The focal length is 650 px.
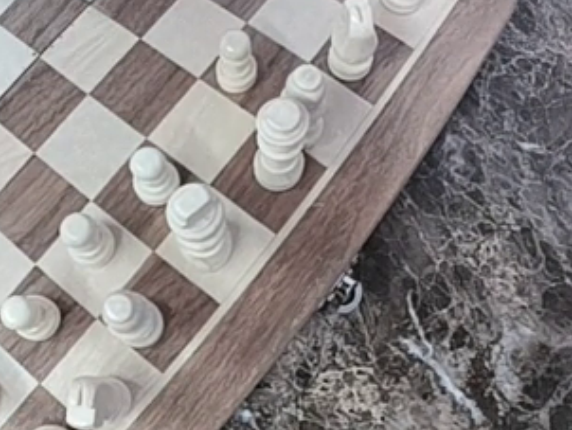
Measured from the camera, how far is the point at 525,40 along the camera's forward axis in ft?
0.945

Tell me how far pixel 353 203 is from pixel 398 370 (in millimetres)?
70

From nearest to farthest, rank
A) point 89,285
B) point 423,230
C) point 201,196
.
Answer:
point 201,196 < point 89,285 < point 423,230

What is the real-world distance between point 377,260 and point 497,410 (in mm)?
79

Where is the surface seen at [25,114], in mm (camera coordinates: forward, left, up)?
(232, 99, 38)

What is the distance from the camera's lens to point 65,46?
24.1cm

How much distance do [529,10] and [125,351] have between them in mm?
239

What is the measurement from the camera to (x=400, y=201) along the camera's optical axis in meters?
0.265

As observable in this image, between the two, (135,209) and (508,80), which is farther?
(508,80)

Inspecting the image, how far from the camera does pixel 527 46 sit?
0.287m

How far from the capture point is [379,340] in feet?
0.821

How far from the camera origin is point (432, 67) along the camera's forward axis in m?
0.246

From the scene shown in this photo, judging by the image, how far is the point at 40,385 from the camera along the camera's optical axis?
0.208 m

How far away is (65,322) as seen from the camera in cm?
21.4

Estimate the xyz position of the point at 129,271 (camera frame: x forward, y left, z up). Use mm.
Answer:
(220, 54, -20)

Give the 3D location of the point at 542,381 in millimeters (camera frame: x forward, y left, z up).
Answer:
(251, -107, -70)

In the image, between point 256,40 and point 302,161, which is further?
point 256,40

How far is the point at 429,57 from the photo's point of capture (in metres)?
0.247

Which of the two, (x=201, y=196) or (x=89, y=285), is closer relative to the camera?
(x=201, y=196)

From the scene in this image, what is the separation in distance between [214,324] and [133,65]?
0.104 m

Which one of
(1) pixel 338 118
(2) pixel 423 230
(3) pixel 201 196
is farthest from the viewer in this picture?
(2) pixel 423 230

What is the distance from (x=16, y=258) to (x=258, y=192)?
0.090 metres

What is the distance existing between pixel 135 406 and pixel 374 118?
13.3 cm
